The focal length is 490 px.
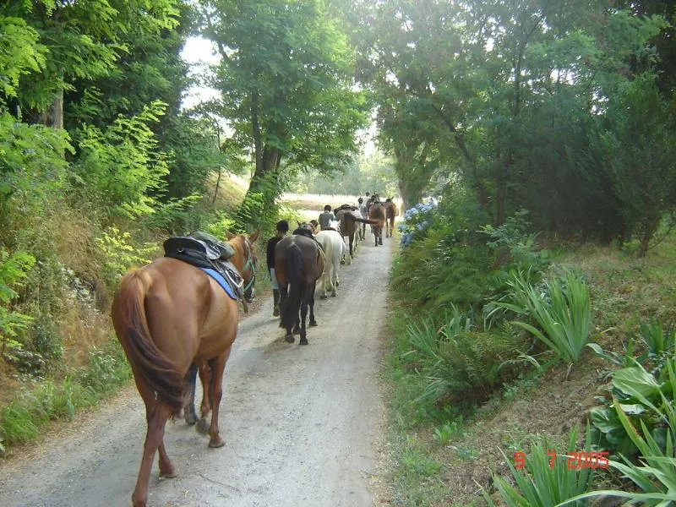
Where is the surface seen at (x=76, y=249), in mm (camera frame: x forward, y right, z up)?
(8164, -4319, 63)

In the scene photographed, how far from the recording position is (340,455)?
5078mm

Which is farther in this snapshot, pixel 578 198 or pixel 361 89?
pixel 361 89

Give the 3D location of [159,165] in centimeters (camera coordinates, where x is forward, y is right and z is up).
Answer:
(1150, -416, 205)

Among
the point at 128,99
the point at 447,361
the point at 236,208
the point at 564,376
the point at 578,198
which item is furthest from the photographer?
the point at 236,208

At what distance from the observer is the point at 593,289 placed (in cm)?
566

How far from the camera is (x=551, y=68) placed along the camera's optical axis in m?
8.30

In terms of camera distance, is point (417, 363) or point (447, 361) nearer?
point (447, 361)

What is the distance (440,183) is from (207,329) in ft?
28.5

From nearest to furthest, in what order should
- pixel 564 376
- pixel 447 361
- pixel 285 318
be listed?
pixel 564 376 < pixel 447 361 < pixel 285 318

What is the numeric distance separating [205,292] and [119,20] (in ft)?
20.7

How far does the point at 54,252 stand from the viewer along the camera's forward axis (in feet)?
23.8

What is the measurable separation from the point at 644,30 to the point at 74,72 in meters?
9.25

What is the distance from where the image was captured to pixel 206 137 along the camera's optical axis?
48.8 ft

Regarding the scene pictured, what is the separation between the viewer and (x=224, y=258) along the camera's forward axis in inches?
222

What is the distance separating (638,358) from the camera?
3.98 meters

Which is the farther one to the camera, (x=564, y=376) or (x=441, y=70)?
(x=441, y=70)

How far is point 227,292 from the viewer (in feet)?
17.1

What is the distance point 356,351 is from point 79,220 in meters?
5.32

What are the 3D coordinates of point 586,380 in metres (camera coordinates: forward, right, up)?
(4.32, 2.17, -1.11)

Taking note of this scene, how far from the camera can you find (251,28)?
14.8 metres

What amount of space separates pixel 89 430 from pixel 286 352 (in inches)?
141

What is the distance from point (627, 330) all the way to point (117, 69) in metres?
10.5
